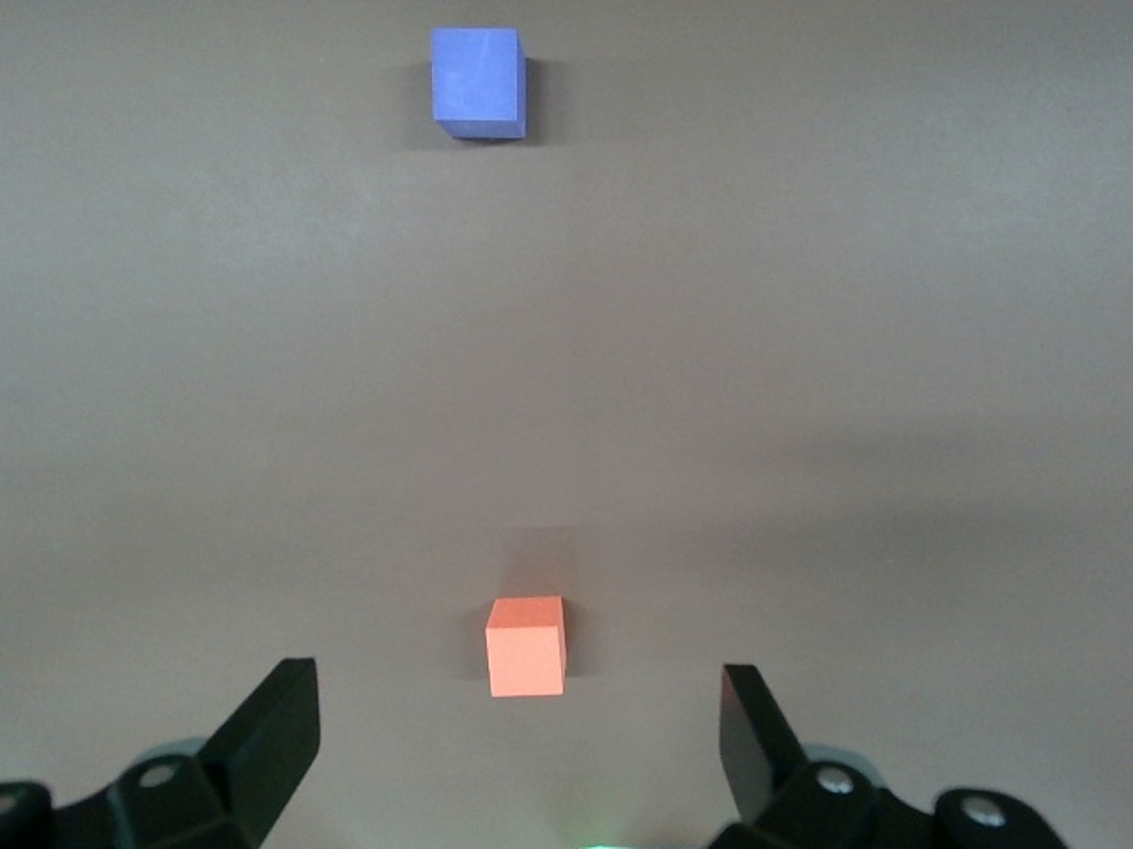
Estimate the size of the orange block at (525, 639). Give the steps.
Physical size ≈ 8.1 cm
Opposite edges: (523, 599), (528, 696)
Apparent size = √((528 − 523)² + (696 − 599)²) = 97 px
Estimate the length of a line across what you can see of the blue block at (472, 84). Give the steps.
Physical size ≈ 6.5 cm
Opposite edges: (432, 84), (524, 84)
Apparent size = 524 − 432 = 92 px
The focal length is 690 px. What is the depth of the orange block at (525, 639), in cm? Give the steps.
Depth = focal length × physical size / apparent size = 690 × 8.1 / 97 = 57.6 cm
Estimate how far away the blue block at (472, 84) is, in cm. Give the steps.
Depth = focal length × physical size / apparent size = 690 × 6.5 / 92 = 48.8 cm
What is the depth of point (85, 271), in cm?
57.1
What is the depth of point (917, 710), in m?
0.63
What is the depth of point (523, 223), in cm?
55.4
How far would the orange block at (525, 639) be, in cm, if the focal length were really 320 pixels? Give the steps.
Depth = focal length × physical size / apparent size = 320 × 8.1 / 97 = 26.7 cm
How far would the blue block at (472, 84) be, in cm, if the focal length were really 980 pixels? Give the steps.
Depth = focal length × physical size / apparent size = 980 × 6.5 / 92 = 69.2 cm
